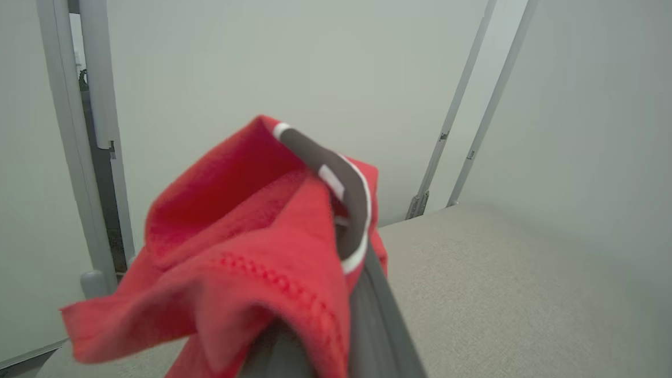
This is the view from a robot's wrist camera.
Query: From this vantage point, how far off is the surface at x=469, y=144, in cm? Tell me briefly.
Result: The surface at x=469, y=144 has a depth from the camera of 100.4 cm.
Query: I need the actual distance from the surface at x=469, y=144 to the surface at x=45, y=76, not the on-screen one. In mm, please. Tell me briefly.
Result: The real-world distance between the surface at x=469, y=144 and the surface at x=45, y=76 is approximately 1093 mm.
